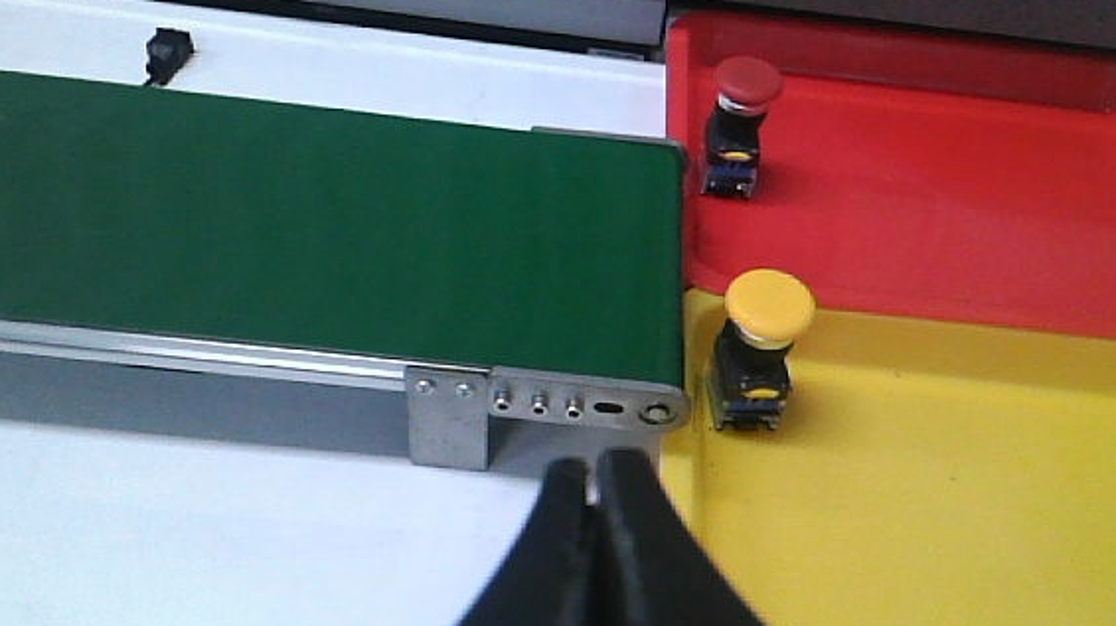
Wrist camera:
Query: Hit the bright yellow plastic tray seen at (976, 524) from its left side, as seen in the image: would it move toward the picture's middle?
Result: No
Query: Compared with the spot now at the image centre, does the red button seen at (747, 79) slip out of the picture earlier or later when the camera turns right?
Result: Later
